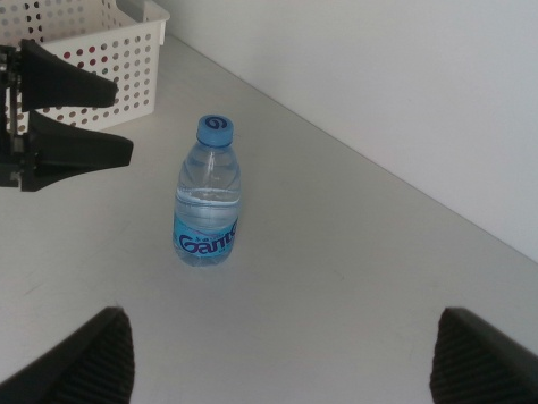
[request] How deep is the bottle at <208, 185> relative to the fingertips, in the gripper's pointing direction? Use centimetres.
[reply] ~33.8 cm
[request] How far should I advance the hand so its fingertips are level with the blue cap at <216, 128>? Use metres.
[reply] ~0.338 m
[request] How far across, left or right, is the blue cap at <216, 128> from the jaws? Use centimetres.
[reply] left: 4.5 cm
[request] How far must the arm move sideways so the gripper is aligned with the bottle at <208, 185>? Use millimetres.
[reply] left: 54 mm
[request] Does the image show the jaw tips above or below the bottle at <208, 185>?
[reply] below
